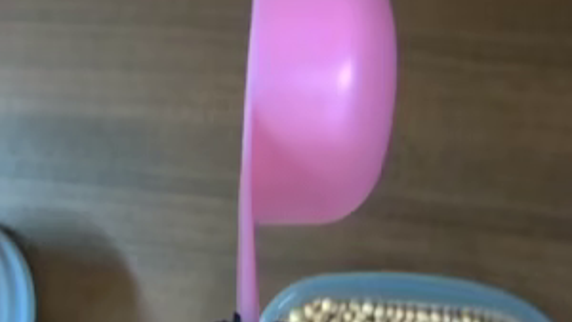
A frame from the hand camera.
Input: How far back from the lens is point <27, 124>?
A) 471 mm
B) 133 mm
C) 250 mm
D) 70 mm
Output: A
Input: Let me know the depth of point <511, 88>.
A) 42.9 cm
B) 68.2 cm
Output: A
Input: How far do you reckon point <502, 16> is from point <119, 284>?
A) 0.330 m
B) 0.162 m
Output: A
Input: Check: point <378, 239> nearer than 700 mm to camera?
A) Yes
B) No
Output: A
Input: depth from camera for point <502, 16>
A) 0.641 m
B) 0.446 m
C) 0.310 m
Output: B
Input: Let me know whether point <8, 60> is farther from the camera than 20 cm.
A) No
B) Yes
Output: B
